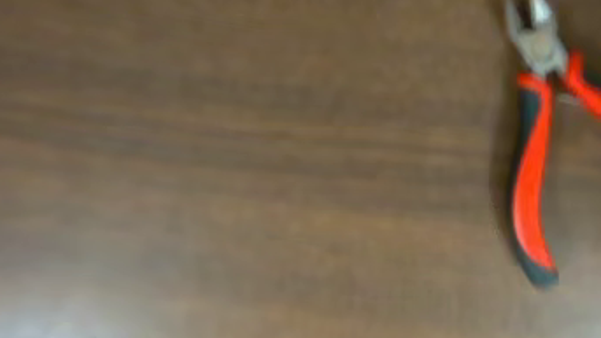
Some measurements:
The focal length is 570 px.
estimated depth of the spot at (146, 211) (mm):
240
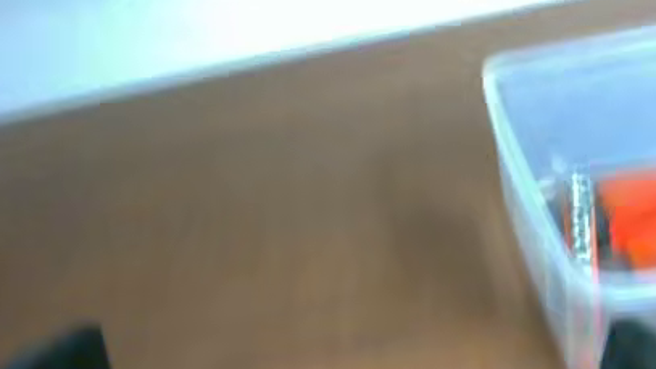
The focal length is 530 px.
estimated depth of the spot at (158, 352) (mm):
344
